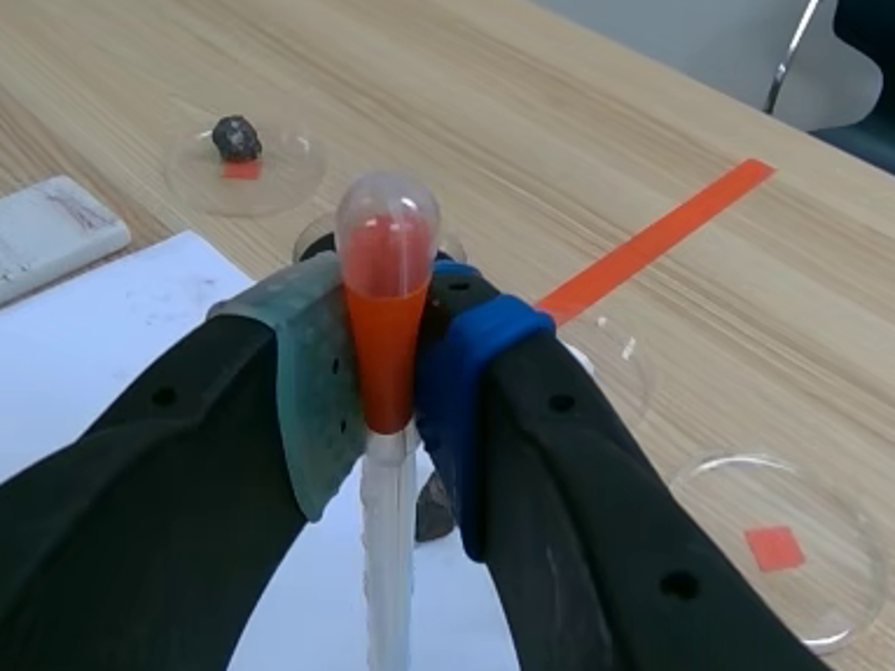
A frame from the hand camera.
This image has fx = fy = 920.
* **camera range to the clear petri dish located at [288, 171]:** 540 mm
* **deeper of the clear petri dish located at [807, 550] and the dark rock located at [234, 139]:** the dark rock
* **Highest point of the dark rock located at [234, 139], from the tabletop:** 20 mm
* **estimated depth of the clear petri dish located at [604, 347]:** 459 mm
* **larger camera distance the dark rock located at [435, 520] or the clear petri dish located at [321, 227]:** the clear petri dish
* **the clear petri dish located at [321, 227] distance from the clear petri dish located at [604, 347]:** 167 mm
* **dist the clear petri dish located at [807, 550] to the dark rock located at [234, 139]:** 372 mm
